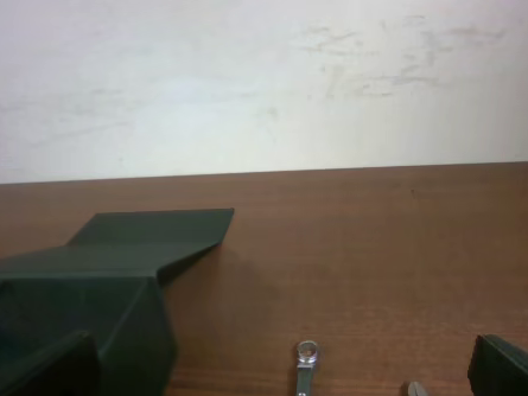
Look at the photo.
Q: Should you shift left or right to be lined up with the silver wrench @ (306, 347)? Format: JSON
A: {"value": "right"}
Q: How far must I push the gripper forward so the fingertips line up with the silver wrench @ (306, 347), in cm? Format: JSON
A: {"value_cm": 18.1}
